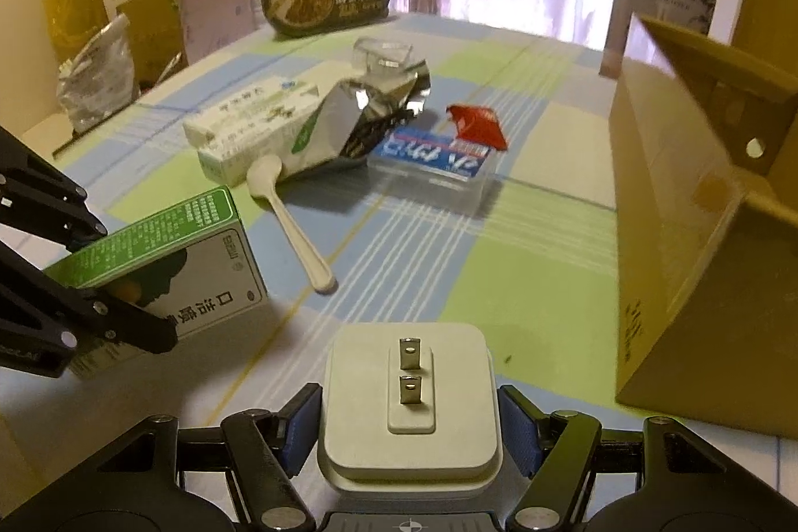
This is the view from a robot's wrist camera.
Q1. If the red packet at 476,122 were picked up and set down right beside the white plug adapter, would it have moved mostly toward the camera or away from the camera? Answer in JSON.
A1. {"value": "toward the camera"}

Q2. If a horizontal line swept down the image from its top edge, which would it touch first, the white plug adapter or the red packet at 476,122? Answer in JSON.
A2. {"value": "the red packet"}

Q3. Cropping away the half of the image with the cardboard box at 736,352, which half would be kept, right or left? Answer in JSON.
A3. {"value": "left"}

